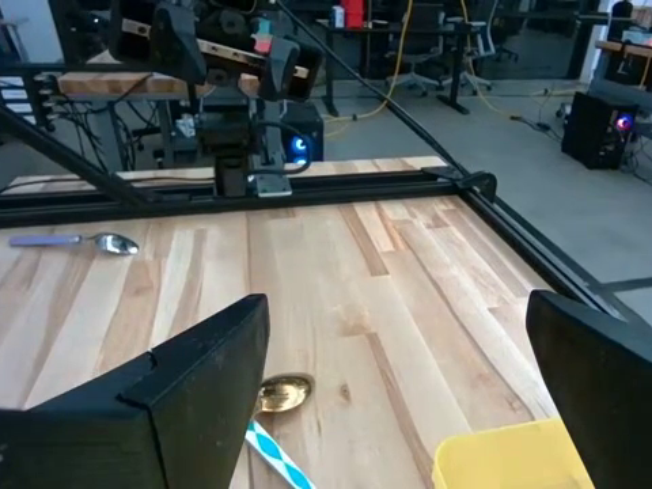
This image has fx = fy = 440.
In this wrist-cam shot, is the gold spoon on the left or the right side of the fingers? Answer: left
State the up/down offset of the gold spoon from the gripper's pointing line in the gripper's frame. Answer: down by 197 millimetres
